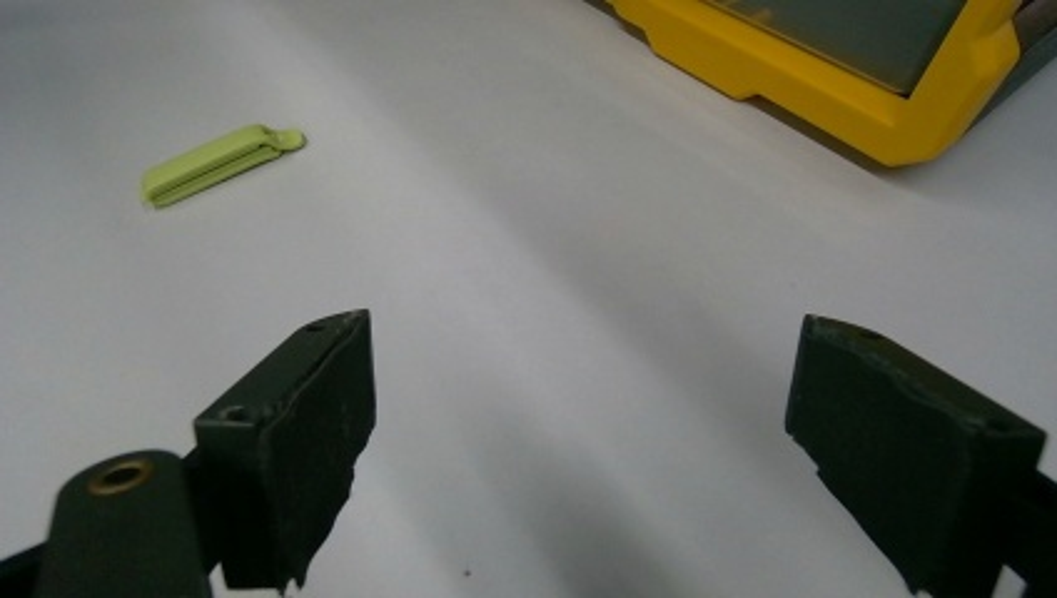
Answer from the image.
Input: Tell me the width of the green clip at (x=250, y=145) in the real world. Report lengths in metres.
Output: 0.016 m, roughly.
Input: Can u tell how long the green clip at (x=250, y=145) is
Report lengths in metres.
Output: Approximately 0.063 m.
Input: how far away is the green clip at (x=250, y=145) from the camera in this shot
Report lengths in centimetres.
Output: Close to 22.4 cm.
